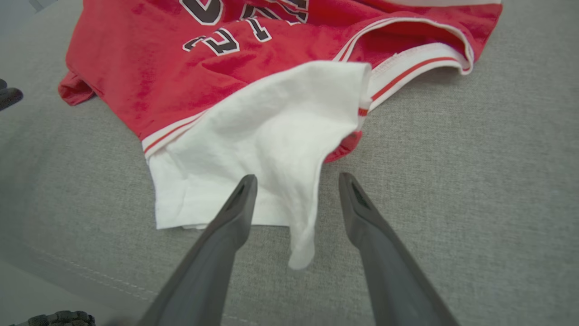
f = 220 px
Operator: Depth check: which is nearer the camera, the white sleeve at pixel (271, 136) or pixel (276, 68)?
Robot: The white sleeve at pixel (271, 136)
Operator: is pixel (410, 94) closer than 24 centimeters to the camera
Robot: Yes
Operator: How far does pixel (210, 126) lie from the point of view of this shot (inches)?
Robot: About 5.1 inches
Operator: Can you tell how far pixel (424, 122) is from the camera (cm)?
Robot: About 14.5 centimeters
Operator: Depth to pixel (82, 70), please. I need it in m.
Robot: About 0.171 meters
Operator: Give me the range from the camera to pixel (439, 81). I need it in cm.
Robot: About 15.8 centimeters
